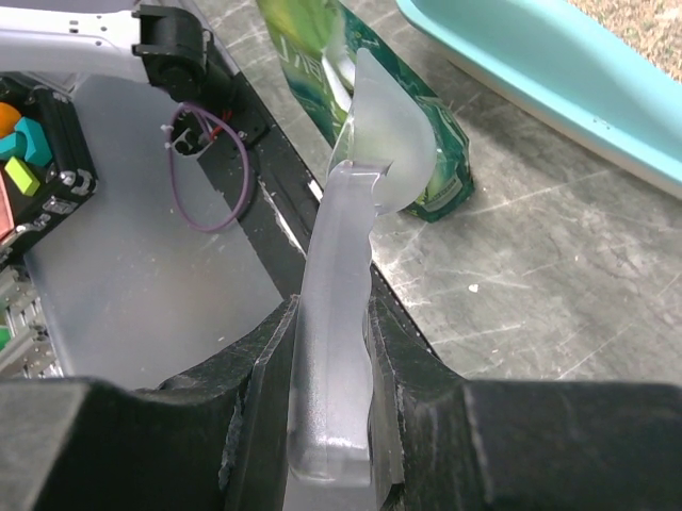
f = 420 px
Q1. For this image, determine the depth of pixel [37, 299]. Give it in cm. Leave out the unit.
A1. 69.4

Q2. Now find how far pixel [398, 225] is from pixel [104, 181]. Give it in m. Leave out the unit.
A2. 0.498

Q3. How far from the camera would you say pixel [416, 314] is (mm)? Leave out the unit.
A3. 461

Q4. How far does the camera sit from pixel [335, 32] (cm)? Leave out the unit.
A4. 27.8

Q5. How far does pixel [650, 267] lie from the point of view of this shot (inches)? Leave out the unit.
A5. 15.2

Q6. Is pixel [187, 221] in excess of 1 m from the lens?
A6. No.

